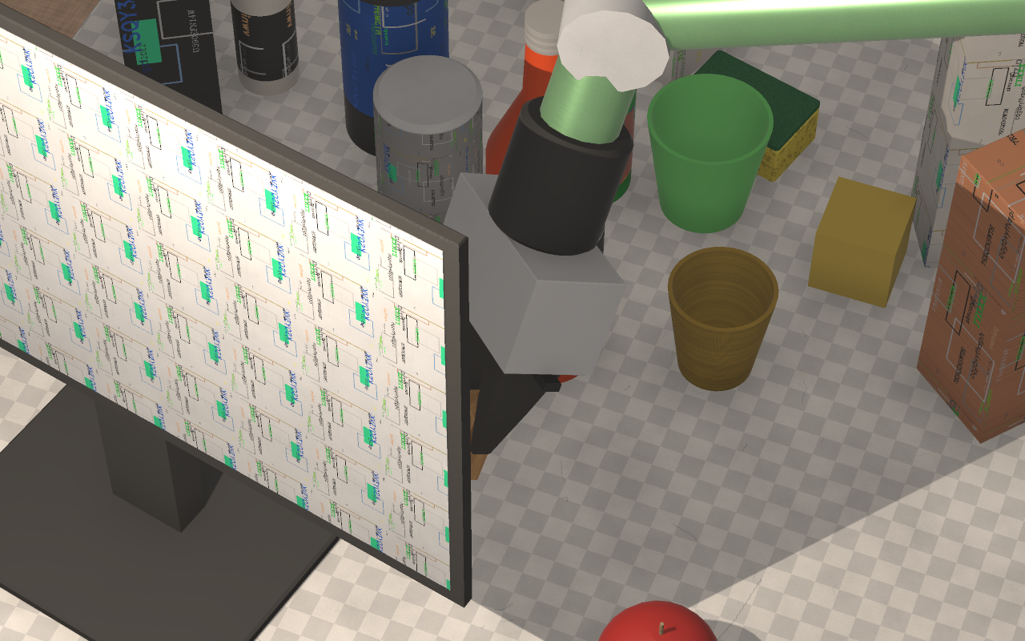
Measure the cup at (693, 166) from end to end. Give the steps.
Real size ≈ 10.8 cm
Edge pixels: (673, 223), (725, 76)
Apparent size = √((725 - 673)² + (223 - 76)²) = 156 px
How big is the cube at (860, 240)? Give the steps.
Real size ≈ 7.7 cm
Edge pixels: (845, 296), (876, 187)
Apparent size = √((876 - 845)² + (296 - 187)²) = 113 px
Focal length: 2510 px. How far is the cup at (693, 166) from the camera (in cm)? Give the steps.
Depth = focal length · real size / apparent size = 2510 · 10.8 / 156 = 173.8 cm
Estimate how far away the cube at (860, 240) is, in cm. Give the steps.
Depth = focal length · real size / apparent size = 2510 · 7.7 / 113 = 171.0 cm
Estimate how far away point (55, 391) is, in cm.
166.3
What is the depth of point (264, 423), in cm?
139.6
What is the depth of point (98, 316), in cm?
142.3
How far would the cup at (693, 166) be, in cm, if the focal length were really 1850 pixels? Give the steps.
Depth = focal length · real size / apparent size = 1850 · 10.8 / 156 = 128.1 cm
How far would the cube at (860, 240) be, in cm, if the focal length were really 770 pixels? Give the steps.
Depth = focal length · real size / apparent size = 770 · 7.7 / 113 = 52.5 cm
